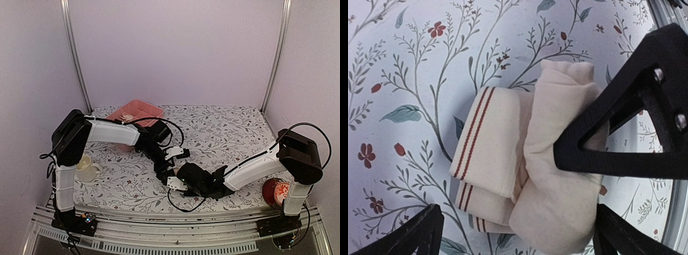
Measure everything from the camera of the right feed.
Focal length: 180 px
Operator: Let me check the distance from the point at (485, 54) to the pale peach-beige underwear at (558, 207).
Robot: 105 mm
Operator: How far is the pale peach-beige underwear at (558, 207) from where the picture was taken?
Robot: 76 mm
Operator: How much distance separates the camera from the point at (510, 54)?
Robot: 122 mm
Operator: What's the camera depth reading for the point at (617, 188)?
Robot: 125 mm
Operator: Give the depth of the point at (610, 13) relative to the camera.
Robot: 149 mm
Operator: The point at (614, 31) and the point at (574, 77): which one is nearer to the camera?
Robot: the point at (574, 77)
